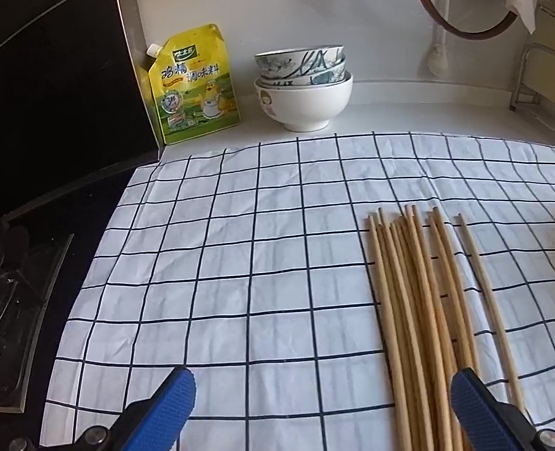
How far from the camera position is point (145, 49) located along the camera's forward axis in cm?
41.1

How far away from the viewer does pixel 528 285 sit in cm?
20.2

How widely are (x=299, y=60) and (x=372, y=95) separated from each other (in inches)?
8.23

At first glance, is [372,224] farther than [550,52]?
No

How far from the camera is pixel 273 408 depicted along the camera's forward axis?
17.2cm

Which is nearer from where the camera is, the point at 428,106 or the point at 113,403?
the point at 113,403

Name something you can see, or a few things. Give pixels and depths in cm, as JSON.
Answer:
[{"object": "yellow pouch", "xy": [192, 85], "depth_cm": 45.2}, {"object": "checked cloth", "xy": [241, 296], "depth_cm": 24.2}]

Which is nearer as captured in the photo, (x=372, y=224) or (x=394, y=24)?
(x=372, y=224)

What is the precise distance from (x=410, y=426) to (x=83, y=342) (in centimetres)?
25.6

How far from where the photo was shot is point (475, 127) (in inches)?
16.89

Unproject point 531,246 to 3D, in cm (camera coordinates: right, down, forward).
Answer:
(24.1, 1.0, 23.4)

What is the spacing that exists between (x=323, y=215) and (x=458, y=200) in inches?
5.67

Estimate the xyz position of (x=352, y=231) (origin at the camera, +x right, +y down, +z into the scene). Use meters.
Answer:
(0.067, 0.005, 0.277)

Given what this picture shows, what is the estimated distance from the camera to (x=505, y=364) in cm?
16.0

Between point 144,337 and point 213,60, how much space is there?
15.76 inches

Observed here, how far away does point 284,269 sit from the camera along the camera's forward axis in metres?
0.256

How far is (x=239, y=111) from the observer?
1.606ft

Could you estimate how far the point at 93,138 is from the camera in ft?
1.380
